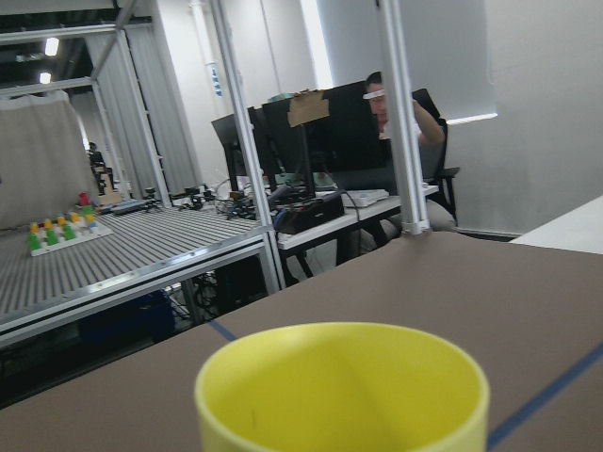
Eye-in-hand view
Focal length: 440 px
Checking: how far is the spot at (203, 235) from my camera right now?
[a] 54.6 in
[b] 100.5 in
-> [a]
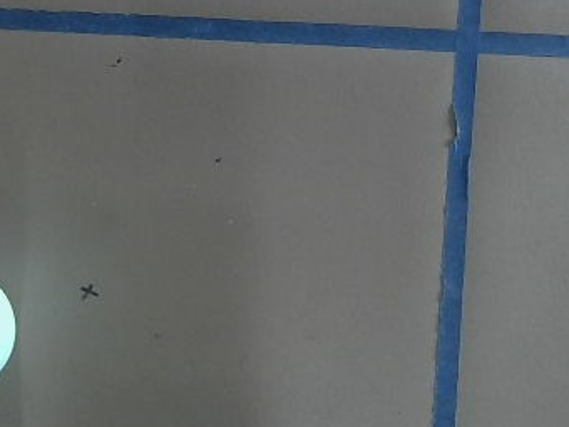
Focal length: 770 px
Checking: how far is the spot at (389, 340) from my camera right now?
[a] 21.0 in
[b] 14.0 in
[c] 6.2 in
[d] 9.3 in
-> [b]
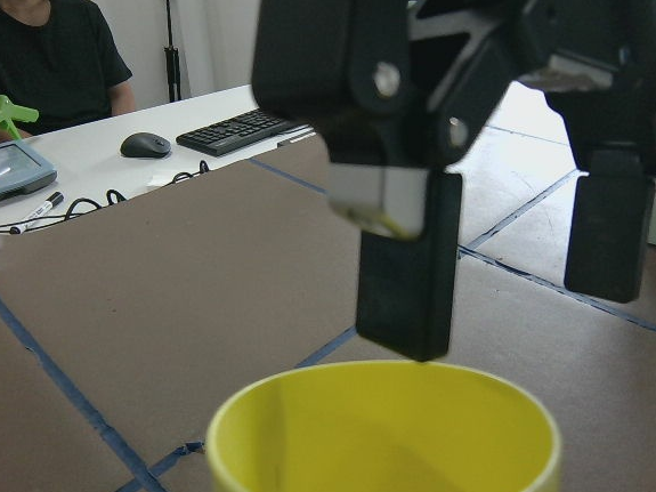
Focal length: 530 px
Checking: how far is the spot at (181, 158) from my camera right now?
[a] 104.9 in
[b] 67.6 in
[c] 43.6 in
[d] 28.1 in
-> [c]
